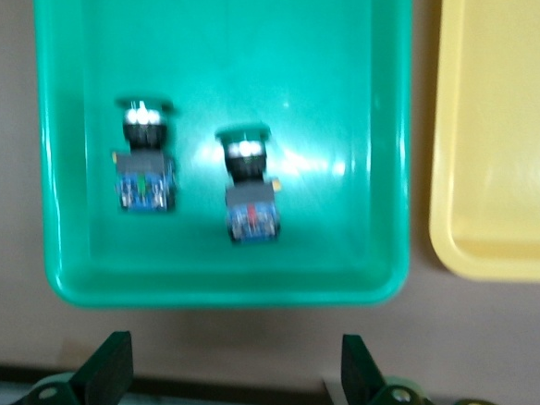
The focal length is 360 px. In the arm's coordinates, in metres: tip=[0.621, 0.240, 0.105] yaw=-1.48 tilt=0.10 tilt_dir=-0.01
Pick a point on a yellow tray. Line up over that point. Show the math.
Yellow tray: at (495, 170)
Spot straight below the gripper: (246, 296)
Gap right in the image ≈ 0.189 m
Gap up in the image ≈ 0.087 m
Image right, in the arm's axes = (cos(yaw), sin(yaw)) = (cos(-1.48), sin(-1.48)) = (0.091, -0.996)
Image up, in the arm's axes = (-sin(yaw), cos(yaw)) = (0.996, 0.091)
Move = gap right × image right + gap up × image up = 0.189 × (0.091, -0.996) + 0.087 × (0.996, 0.091) = (0.104, -0.180) m
Goal = tip + move = (0.621, 0.240) + (0.104, -0.180) = (0.725, 0.060) m
Distance to move = √(0.104² + (-0.180)²) = 0.208 m
Lined up before moving (within 0.02 m)? 0.208 ≥ 0.02, so no
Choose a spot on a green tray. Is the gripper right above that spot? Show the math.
Green tray: at (308, 63)
Spot straight below the gripper: (246, 296)
Gap right in the image ≈ 0.046 m
Gap up in the image ≈ 0.167 m
Image right, in the arm's axes = (cos(yaw), sin(yaw)) = (cos(-1.48), sin(-1.48)) = (0.091, -0.996)
Image up, in the arm's axes = (-sin(yaw), cos(yaw)) = (0.996, 0.091)
Move = gap right × image right + gap up × image up = 0.046 × (0.091, -0.996) + 0.167 × (0.996, 0.091) = (0.171, -0.031) m
Goal = tip + move = (0.621, 0.240) + (0.171, -0.031) = (0.792, 0.209) m
Distance to move = √(0.171² + (-0.031)²) = 0.174 m
Lined up (within 0.02 m)? 0.174 ≥ 0.02, so no
